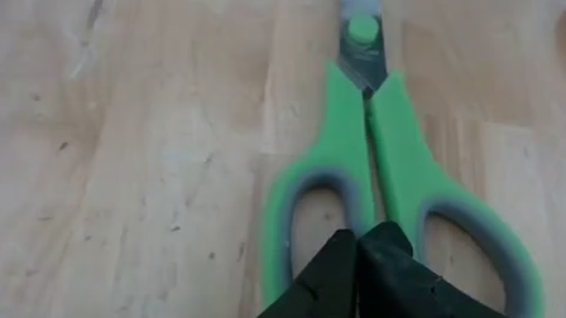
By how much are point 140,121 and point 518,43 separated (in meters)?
0.132

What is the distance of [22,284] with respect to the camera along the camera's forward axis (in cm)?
10.3

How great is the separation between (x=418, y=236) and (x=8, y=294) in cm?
10.4

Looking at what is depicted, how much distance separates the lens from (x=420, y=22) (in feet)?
0.474

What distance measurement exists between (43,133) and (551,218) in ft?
0.496

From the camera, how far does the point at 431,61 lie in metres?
0.138

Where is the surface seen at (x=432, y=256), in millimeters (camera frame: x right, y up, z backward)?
(42, -28, -111)

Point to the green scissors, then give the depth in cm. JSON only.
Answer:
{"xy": [392, 179], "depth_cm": 11.6}

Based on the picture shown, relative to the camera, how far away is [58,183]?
114 millimetres

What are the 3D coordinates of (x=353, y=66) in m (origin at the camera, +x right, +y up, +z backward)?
(0.023, 0.030, -0.134)

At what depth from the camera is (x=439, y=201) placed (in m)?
0.114

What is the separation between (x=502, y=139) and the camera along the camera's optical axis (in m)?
0.128

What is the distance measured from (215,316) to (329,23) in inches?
3.95

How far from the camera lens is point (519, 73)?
0.138 metres

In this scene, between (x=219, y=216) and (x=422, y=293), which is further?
(x=219, y=216)

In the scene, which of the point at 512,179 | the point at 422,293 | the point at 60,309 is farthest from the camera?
the point at 512,179

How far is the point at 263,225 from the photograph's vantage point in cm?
11.2

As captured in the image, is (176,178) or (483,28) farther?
(483,28)
